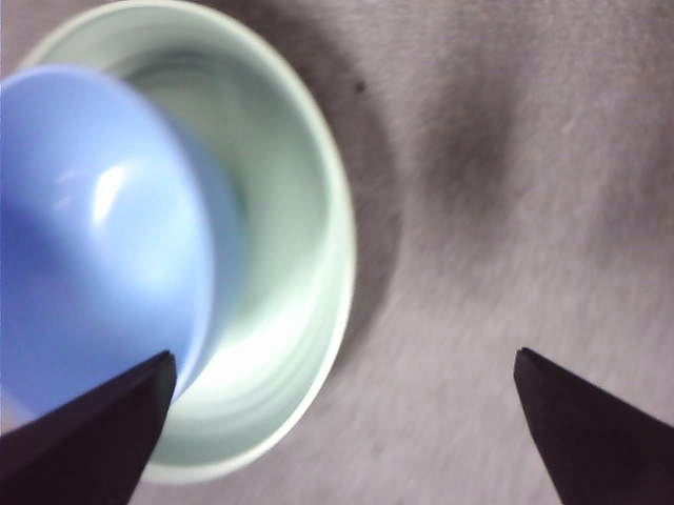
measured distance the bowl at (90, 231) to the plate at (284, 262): 10.6 cm
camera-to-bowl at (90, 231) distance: 23.7 cm
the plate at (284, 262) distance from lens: 20.8 cm
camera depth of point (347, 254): 17.0 cm
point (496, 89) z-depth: 17.4 cm
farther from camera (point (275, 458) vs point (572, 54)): point (275, 458)
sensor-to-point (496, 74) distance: 17.3 cm
